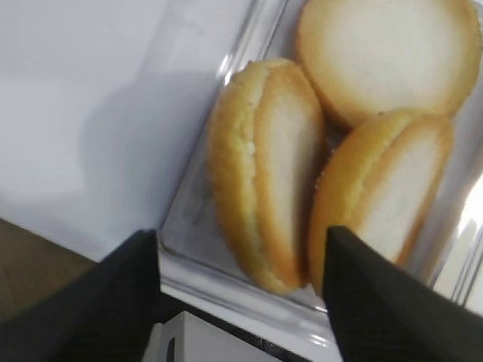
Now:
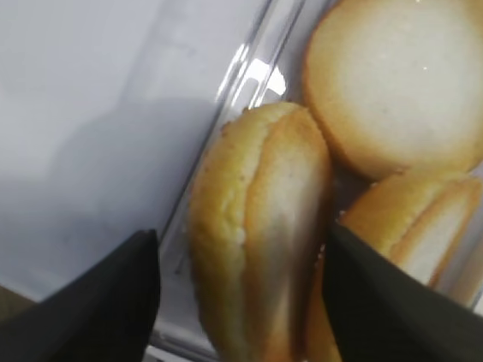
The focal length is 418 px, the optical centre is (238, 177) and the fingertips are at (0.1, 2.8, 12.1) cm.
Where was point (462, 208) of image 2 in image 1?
[434, 143]
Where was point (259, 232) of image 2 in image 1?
[265, 150]
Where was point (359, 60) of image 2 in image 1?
[343, 29]
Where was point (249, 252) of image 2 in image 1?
[259, 163]
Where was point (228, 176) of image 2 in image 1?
[239, 104]
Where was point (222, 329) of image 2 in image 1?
[238, 225]
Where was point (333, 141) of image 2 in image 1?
[324, 100]
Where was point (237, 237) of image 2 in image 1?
[249, 149]
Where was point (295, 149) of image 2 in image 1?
[291, 96]
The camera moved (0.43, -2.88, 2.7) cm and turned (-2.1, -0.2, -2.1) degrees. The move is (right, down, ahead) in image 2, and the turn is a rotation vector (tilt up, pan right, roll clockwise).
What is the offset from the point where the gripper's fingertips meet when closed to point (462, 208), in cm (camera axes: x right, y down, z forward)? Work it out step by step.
Match in image 1: (434, 143)
Lens distortion: small
Without the rotation = (434, 143) rotated by (2.1, 0.2, 2.1) degrees = (438, 135)
Disparity in y = 135 - 208 = -73 px
Pixels from centre = 135 - 177 = -42 px
Depth = (focal length * move down - pixels from centre * move ahead) / disparity = (418 * (-2.88) - (-42) * 2.7) / (-73) = (-1203.84 - (-113.4)) / (-73) = -1090.44 / (-73) = 14.9 cm
Right of the camera = (x - centre x) * depth / focal length = (462 - 238) * 14.9 / 418 = 8.0 cm
Down from the camera = (y - centre y) * depth / focal length = (208 - 177) * 14.9 / 418 = 1.1 cm
Offset = (right, down, depth) - fingertips = (8.0, 1.1, 14.9) - (0.1, 2.8, 12.1) = (7.9, -1.7, 2.8) cm
If I closed now, would that point be between the fingertips? no
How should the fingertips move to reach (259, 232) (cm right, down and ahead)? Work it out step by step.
Match in image 1: (265, 150)
Lens distortion: small
Without the rotation = (265, 150) rotated by (2.1, 0.2, 2.1) degrees = (268, 136)
Disparity in y = 136 - 232 = -96 px
Pixels from centre = 136 - 177 = -41 px
Depth = (focal length * move down - pixels from centre * move ahead) / disparity = (418 * (-2.88) - (-41) * 2.7) / (-96) = (-1203.84 - (-110.7)) / (-96) = -1093.14 / (-96) = 11.4 cm
Right of the camera = (x - centre x) * depth / focal length = (259 - 238) * 11.4 / 418 = 0.6 cm
Down from the camera = (y - centre y) * depth / focal length = (232 - 177) * 11.4 / 418 = 1.5 cm
Offset = (right, down, depth) - fingertips = (0.6, 1.5, 11.4) - (0.1, 2.8, 12.1) = (0.5, -1.3, -0.7) cm
If I closed now, would that point be between the fingertips? maybe
